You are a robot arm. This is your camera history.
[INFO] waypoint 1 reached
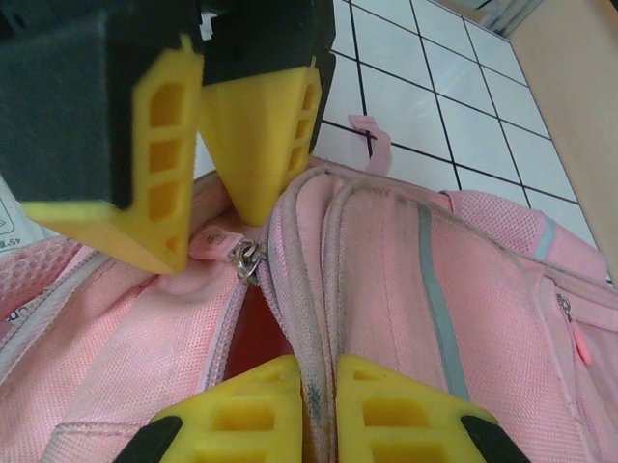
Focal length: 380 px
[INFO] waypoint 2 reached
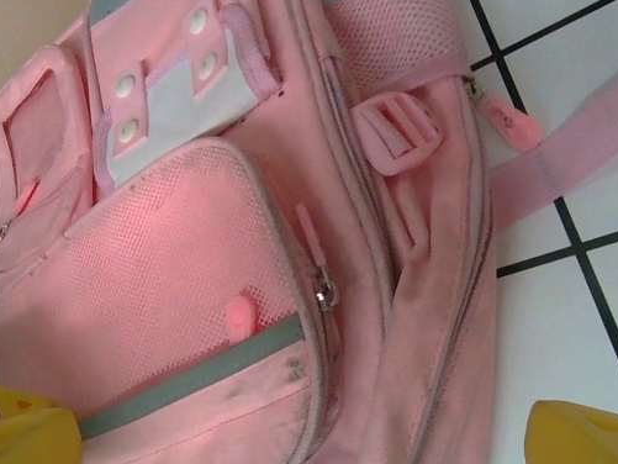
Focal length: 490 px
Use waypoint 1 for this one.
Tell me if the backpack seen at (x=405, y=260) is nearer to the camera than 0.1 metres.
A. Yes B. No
B.
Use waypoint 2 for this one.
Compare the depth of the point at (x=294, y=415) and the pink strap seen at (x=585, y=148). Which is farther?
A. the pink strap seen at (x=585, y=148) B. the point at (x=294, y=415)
A.
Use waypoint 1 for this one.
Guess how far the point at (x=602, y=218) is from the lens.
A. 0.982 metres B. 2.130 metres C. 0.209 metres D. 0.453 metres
D.
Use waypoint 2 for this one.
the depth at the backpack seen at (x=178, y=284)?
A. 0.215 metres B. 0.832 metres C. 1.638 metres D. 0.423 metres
A.
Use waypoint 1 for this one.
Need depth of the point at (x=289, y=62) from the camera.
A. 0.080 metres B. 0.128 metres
B.
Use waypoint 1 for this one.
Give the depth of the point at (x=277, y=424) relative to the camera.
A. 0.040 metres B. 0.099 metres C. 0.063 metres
C.
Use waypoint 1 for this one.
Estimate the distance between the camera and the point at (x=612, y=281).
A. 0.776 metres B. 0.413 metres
B.
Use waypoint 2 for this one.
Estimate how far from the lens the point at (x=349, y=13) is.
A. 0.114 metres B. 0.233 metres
B.
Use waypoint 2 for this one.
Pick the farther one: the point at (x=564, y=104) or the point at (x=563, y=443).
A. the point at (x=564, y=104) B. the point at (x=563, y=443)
A.
